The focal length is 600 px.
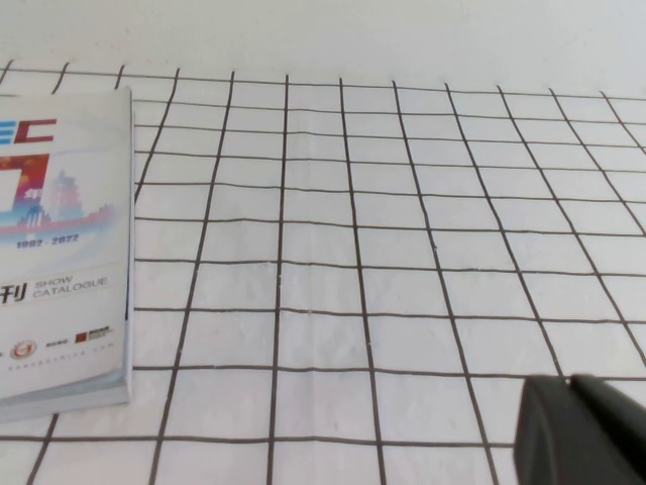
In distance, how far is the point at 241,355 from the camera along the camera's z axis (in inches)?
12.53

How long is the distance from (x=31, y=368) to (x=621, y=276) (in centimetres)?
34.2

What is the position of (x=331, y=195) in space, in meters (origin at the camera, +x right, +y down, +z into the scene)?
(0.010, -0.046, 0.436)

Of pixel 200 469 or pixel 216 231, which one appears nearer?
pixel 200 469

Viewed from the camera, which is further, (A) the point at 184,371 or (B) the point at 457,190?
(B) the point at 457,190

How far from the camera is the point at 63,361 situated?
0.948ft

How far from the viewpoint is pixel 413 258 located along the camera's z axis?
387mm

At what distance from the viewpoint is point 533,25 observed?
556mm

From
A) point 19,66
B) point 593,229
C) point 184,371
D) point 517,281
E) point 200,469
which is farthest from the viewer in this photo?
point 19,66

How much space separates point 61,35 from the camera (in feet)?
1.844

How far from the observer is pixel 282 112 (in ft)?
1.727

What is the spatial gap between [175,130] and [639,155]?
38.1 centimetres

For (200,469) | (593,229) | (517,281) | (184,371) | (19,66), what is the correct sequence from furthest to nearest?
(19,66) > (593,229) > (517,281) > (184,371) > (200,469)

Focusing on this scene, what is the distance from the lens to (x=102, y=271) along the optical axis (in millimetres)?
336

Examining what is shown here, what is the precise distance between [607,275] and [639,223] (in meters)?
0.072

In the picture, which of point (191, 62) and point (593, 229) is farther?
point (191, 62)

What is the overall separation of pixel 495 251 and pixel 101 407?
0.255 metres

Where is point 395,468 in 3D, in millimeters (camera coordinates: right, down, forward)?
(35, 94, 274)

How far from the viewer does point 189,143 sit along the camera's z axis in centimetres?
47.8

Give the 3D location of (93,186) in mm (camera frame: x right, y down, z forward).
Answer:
(-148, -48, 401)

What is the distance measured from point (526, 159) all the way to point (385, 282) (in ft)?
0.653

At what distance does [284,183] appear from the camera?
44.5cm

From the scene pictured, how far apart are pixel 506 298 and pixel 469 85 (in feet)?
0.963
